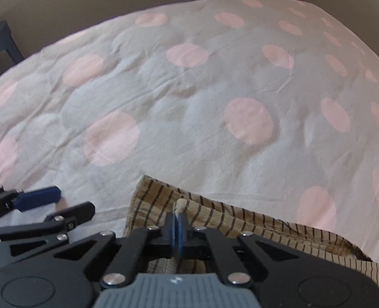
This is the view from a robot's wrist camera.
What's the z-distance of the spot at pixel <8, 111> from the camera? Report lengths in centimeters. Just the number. 24.8
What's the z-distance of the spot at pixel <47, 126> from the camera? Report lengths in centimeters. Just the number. 24.2
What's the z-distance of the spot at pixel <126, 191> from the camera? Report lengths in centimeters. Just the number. 21.6
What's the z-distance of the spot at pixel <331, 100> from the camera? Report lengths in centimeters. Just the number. 31.9
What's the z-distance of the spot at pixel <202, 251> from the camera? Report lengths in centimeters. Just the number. 8.8
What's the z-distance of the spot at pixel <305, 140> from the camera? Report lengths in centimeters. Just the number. 27.1
